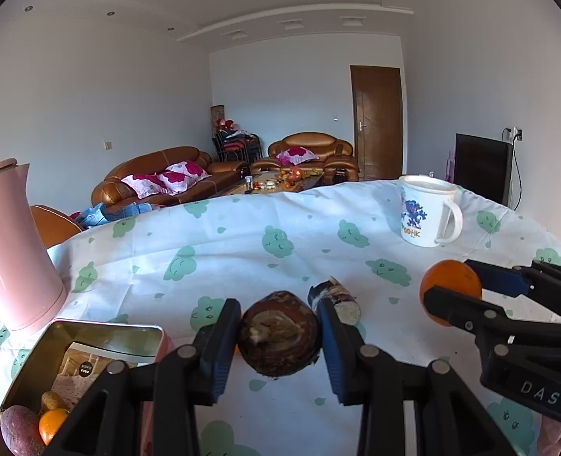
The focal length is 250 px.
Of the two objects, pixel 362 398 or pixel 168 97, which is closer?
pixel 362 398

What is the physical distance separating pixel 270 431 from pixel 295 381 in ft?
0.151

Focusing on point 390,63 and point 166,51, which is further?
point 390,63

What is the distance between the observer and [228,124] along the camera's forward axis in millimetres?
3978

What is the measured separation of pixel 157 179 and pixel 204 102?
96.56 inches

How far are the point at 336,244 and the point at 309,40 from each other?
4.495 metres

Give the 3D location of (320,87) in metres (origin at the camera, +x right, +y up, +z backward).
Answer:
(0.691, 2.409, -3.654)

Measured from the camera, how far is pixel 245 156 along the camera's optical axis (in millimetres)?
3850

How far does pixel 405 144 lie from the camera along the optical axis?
370.0 centimetres

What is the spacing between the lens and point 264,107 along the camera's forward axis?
398.2 cm

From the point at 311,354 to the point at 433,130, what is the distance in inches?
132.65

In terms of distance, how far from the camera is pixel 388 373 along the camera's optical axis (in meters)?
0.061

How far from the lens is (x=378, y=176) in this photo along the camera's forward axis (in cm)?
401.0

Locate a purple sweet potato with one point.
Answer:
(20, 433)

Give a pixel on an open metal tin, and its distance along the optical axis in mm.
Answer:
(97, 329), 158 mm

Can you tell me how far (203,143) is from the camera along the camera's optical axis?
398.7cm

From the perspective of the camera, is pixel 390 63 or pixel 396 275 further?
pixel 390 63

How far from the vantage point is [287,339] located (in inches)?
3.61

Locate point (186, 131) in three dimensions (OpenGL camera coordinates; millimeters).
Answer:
(-1509, 1570, -3520)
